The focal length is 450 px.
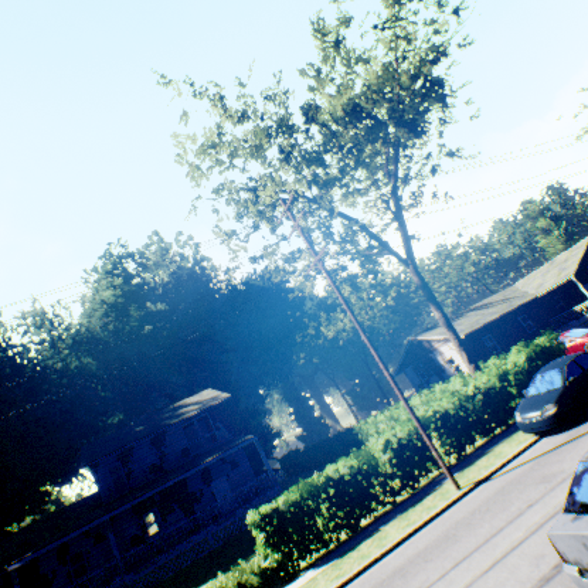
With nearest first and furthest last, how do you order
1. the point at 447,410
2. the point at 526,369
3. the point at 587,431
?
1. the point at 587,431
2. the point at 447,410
3. the point at 526,369

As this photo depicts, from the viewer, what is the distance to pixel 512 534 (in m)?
10.7

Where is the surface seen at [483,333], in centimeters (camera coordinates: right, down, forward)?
(1661, 322, 4275)

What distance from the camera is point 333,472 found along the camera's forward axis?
697 inches

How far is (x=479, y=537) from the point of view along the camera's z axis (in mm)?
11478

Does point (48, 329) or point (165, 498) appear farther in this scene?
point (48, 329)

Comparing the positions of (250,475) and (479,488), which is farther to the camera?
(250,475)

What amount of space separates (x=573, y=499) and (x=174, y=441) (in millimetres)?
31400

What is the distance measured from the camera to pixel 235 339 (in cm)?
5984

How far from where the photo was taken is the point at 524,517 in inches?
442

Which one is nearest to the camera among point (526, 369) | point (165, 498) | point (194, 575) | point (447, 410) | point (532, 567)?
point (532, 567)

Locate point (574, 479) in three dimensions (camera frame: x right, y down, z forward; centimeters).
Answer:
(400, 262, 733)

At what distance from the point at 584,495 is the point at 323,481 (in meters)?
11.9

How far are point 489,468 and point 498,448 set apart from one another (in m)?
2.24

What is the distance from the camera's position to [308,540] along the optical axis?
16.9 metres

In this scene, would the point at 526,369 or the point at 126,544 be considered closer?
the point at 526,369

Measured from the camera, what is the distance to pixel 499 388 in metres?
21.9

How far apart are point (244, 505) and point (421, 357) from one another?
23087mm

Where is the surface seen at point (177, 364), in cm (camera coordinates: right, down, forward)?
(-1384, 804, 5333)

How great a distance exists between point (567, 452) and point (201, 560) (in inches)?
1041

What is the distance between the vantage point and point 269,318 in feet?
201

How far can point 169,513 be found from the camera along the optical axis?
32662mm

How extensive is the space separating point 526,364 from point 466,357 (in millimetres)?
2593
